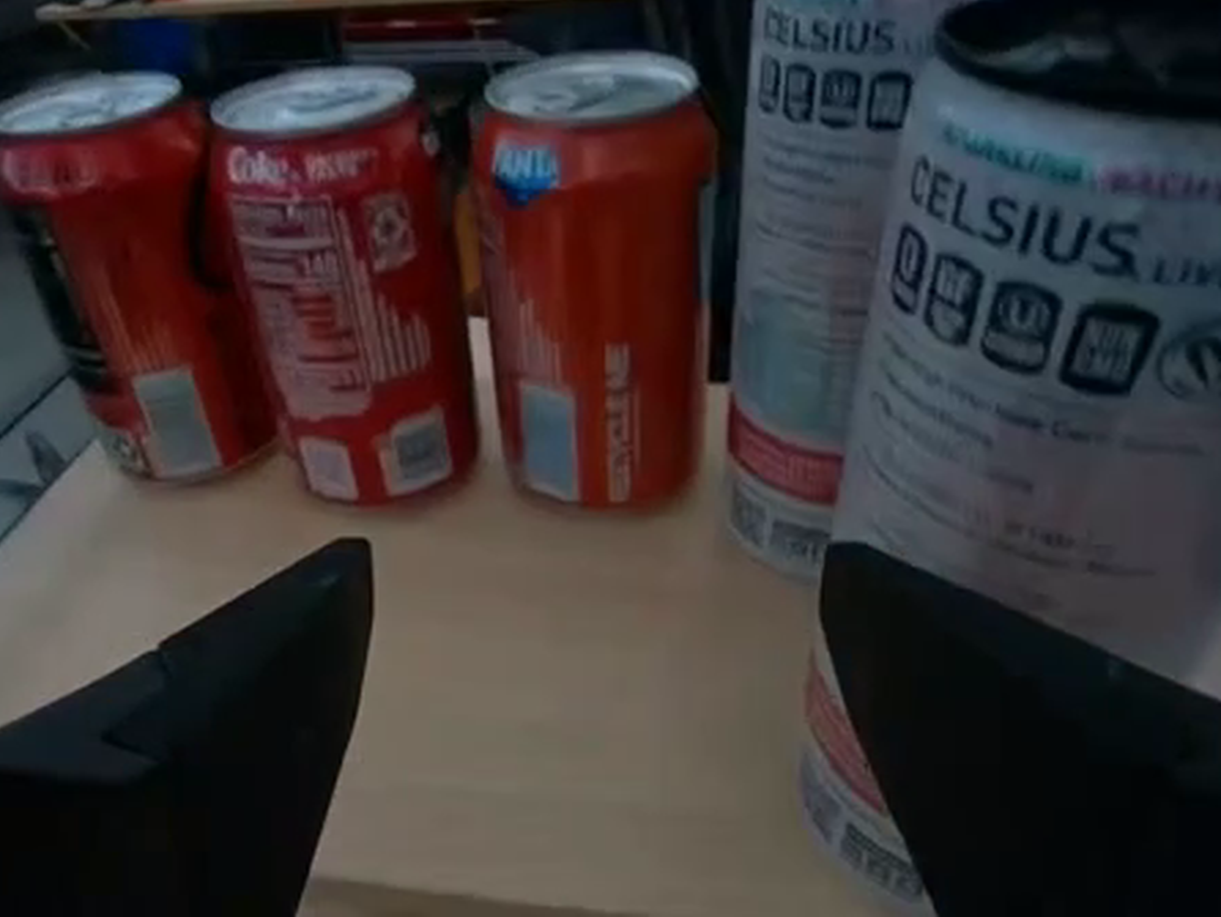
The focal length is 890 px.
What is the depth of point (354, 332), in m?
0.240
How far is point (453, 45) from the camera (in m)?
2.917
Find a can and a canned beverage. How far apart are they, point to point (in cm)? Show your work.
Can: pixel (592, 140), depth ~ 20.8 cm
Canned beverage: pixel (327, 149), depth ~ 21.7 cm
Gap in the image plane ~ 6.4 cm
Depth gap = 21.7 - 20.8 = 0.9 cm
Total distance = sqrt(gap in the image plane**2 + depth gap**2) = sqrt(6.4**2 + 0.9**2) = 6.5 cm
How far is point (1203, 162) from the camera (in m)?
0.087
